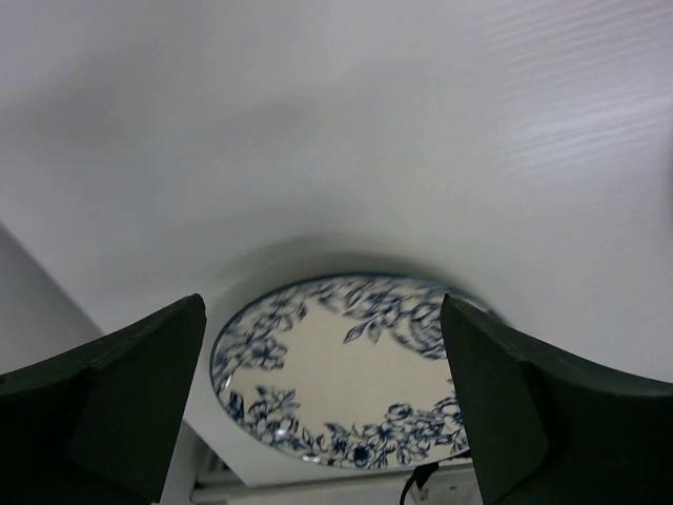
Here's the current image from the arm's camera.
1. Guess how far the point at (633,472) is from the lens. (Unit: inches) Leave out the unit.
2.2
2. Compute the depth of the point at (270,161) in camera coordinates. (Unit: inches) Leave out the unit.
8.4
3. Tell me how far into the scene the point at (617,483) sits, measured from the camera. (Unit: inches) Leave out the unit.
2.4
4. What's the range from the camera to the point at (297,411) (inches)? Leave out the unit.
13.0
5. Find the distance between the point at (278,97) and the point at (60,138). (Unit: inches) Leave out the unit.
4.7
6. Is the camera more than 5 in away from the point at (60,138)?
yes
